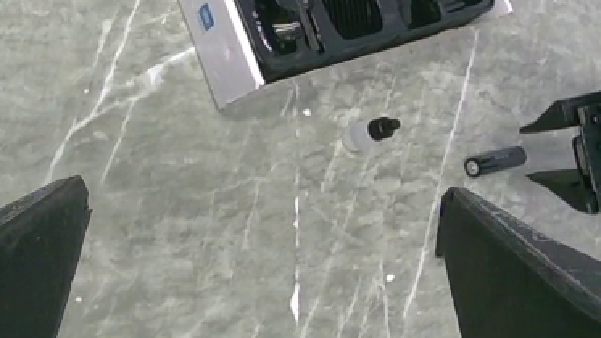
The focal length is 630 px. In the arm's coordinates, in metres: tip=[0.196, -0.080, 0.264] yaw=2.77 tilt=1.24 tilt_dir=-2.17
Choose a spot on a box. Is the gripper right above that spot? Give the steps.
Box: at (281, 24)
Where the gripper would land: (36, 260)
Error right in the image ≈ 0.125 m
Error up in the image ≈ 0.157 m
Image right, in the arm's axes = (cos(yaw), sin(yaw)) = (cos(2.77), sin(2.77)) = (-0.932, 0.363)
Image up, in the arm's axes = (-sin(yaw), cos(yaw)) = (-0.363, -0.932)
Move = error right * image right + error up * image up = 0.125 * (-0.932, 0.363) + 0.157 * (-0.363, -0.932) = (-0.173, -0.101) m
Goal = tip + move = (0.196, -0.080) + (-0.173, -0.101) = (0.023, -0.181) m
Distance to move = sqrt((-0.173)^2 + (-0.101)^2) = 0.200 m
Lined up (within 0.02 m)? 0.200 >= 0.02, so no
